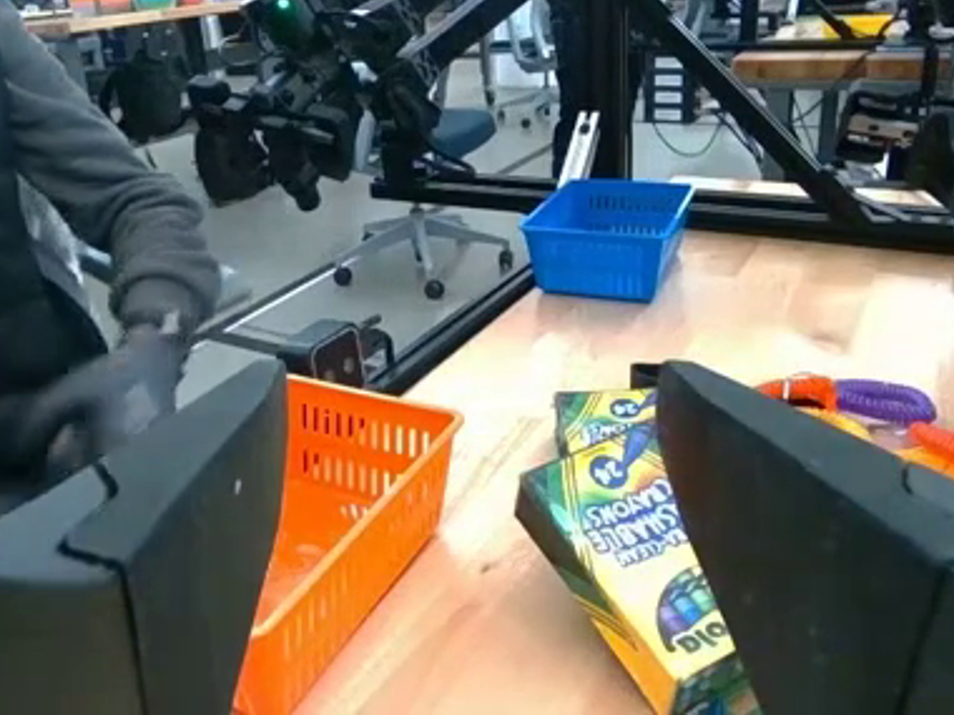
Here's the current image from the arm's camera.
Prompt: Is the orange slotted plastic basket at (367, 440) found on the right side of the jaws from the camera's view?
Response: Nope

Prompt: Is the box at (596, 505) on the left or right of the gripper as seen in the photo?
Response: Right, judging by the image.

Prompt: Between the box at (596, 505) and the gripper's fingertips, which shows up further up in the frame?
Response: In the frame, the gripper's fingertips appear further up.

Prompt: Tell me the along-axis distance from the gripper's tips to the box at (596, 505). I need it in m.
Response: About 0.171 m, forward only.

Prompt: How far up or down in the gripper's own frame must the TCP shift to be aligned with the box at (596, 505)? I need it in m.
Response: It's 0.149 m down.

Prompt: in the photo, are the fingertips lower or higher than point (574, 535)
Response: The fingertips are higher in the photo.

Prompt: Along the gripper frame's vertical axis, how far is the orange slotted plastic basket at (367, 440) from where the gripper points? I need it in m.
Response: Move the gripper 0.167 m down.

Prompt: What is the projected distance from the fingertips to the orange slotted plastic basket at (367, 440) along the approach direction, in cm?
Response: Something like 24.5 cm.

